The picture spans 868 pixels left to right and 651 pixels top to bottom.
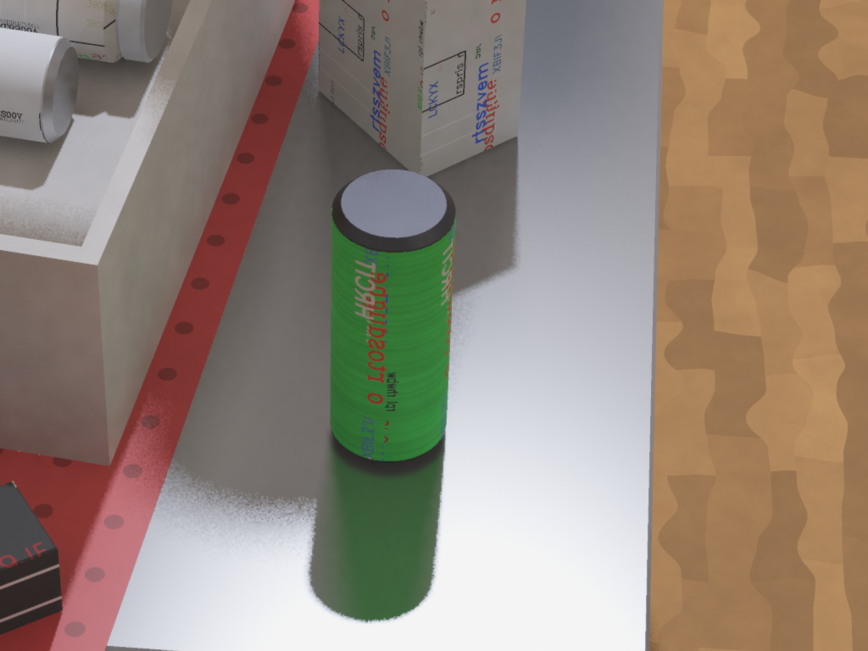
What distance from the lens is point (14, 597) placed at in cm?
127.9

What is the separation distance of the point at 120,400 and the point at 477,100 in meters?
0.26

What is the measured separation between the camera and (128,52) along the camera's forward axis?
5.082 ft

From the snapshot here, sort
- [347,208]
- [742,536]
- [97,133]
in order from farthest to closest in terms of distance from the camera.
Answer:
[742,536], [97,133], [347,208]

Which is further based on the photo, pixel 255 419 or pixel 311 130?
pixel 311 130

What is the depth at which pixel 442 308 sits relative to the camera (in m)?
1.32

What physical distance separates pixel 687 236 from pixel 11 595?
4.979 feet

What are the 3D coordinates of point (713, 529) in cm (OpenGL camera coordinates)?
(22.5, -16.4, -246.1)

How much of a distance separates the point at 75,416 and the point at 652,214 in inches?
12.71

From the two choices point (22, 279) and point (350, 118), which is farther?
point (350, 118)

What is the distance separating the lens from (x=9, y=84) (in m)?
1.49

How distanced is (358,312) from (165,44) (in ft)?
1.08

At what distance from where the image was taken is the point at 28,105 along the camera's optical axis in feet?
4.90

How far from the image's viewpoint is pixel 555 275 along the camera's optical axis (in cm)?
147.0

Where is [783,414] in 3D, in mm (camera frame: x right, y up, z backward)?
(294, -75, -2561)

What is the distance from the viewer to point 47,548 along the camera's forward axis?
50.14 inches

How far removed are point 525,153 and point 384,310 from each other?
255 millimetres

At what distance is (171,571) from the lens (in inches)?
51.96

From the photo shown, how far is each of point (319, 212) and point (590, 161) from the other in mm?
142

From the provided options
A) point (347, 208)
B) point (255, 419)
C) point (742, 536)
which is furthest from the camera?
point (742, 536)

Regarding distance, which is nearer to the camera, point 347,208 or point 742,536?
point 347,208

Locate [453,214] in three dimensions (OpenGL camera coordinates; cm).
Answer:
(0.8, 4.7, -129.9)

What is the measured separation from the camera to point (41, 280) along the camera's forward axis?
129.7cm
